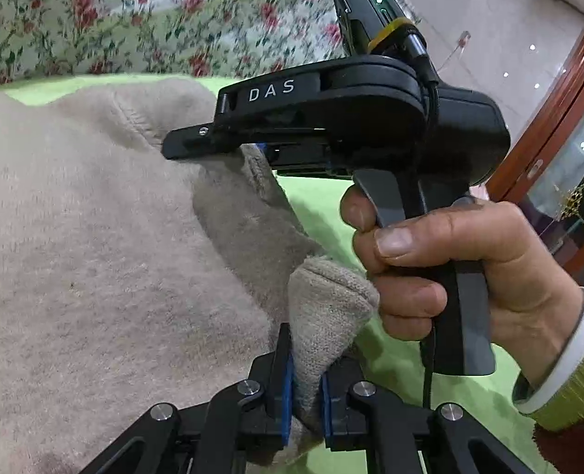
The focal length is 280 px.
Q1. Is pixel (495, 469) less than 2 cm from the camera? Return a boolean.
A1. False

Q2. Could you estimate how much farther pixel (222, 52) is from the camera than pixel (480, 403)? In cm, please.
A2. The gap is 20.1 cm.

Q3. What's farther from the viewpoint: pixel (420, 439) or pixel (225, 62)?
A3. Pixel (225, 62) is the more distant one.

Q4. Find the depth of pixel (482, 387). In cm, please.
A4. I'd say 19.8 cm.

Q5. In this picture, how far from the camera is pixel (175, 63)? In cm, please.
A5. About 35.2 cm.

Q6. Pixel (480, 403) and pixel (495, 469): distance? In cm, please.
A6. It's about 20.8 cm.

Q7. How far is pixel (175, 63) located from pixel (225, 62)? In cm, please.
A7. I'd say 8.7 cm.

